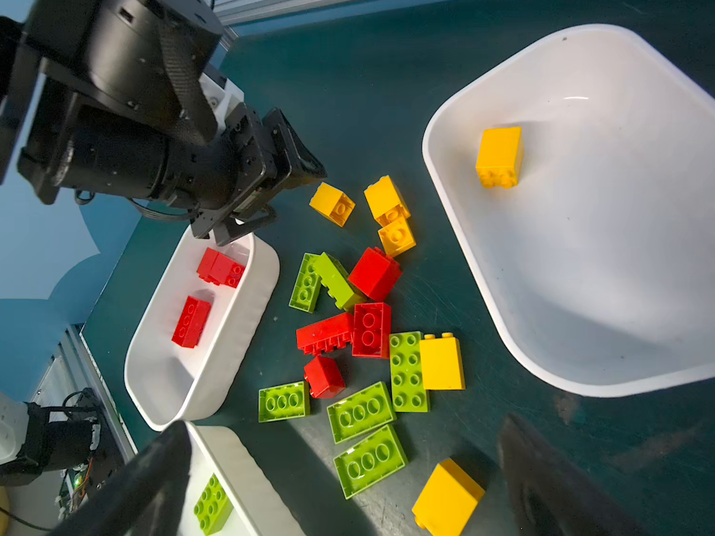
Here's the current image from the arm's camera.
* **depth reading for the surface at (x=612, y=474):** 9 inches.
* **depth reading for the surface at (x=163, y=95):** 7 inches.
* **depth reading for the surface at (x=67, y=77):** 6 inches.
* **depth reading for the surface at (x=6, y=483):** 16 inches.
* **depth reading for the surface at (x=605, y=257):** 10 inches.
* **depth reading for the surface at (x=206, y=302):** 18 inches.
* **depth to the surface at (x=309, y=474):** 13 inches.
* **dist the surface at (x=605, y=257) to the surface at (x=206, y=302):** 18 inches.
